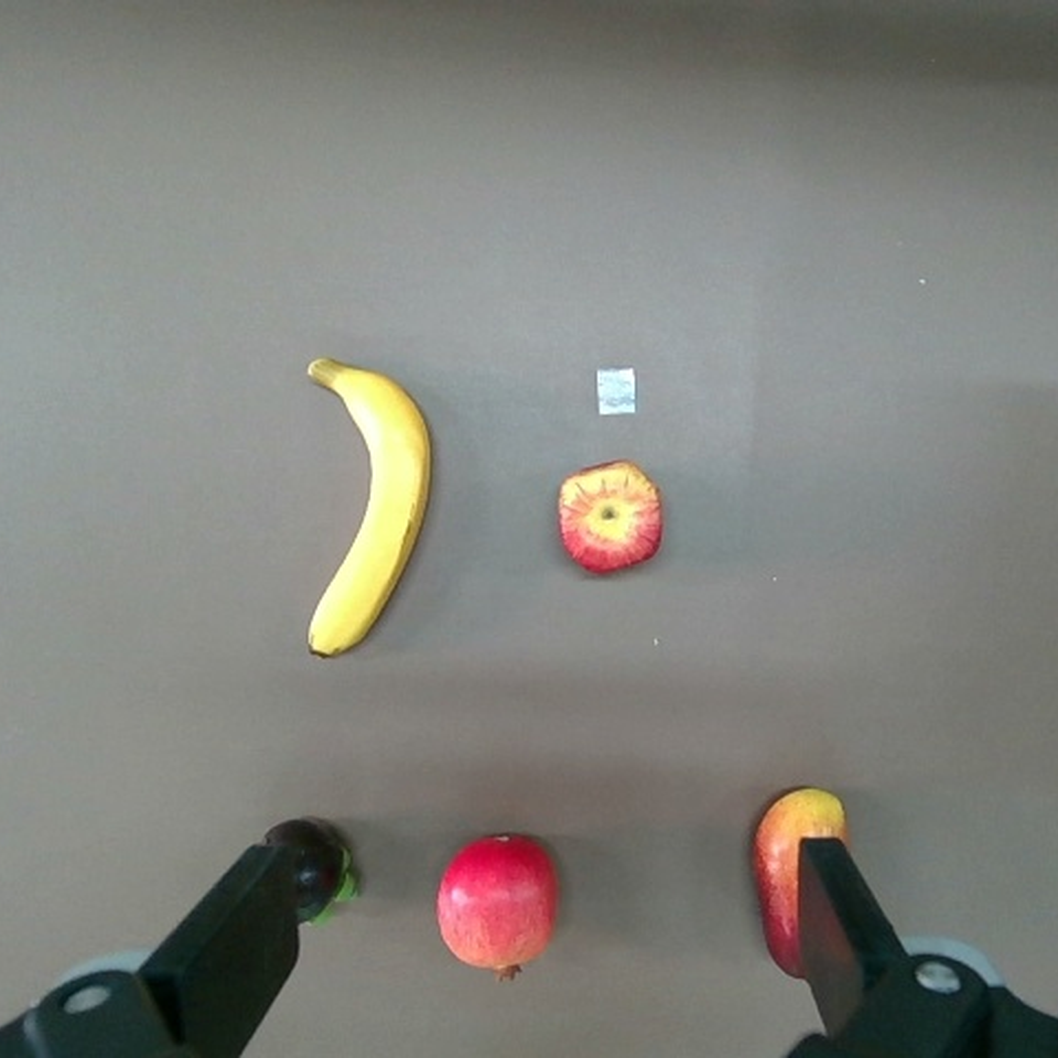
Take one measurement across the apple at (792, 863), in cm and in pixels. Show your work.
Physical span ~ 10.3 cm
Opposite edges: (767, 943), (817, 787)
Span in pixels = sqrt((817 - 767)**2 + (943 - 787)**2) = 164 px
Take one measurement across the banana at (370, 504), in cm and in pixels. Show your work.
Physical span ~ 16.1 cm
Opposite edges: (370, 373), (370, 627)
Span in pixels = 627 - 373 = 254 px
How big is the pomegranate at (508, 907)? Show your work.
Physical span ~ 7.3 cm
Opposite edges: (437, 907), (556, 907)
Span in pixels = 556 - 437 = 119 px
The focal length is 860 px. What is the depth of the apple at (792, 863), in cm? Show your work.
Depth = focal length * physical span / span in pixels = 860 * 10.3 / 164 = 54.0 cm
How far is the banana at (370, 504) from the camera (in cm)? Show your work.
Depth = focal length * physical span / span in pixels = 860 * 16.1 / 254 = 54.5 cm
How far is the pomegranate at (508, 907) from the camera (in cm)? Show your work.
Depth = focal length * physical span / span in pixels = 860 * 7.3 / 119 = 52.8 cm
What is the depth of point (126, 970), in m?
0.12
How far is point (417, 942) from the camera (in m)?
0.58
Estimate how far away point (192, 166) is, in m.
0.55
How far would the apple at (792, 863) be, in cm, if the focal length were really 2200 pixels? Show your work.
Depth = focal length * physical span / span in pixels = 2200 * 10.3 / 164 = 138.2 cm
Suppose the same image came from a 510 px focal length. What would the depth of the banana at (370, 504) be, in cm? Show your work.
Depth = focal length * physical span / span in pixels = 510 * 16.1 / 254 = 32.3 cm
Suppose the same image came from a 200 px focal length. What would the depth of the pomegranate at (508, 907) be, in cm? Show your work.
Depth = focal length * physical span / span in pixels = 200 * 7.3 / 119 = 12.3 cm
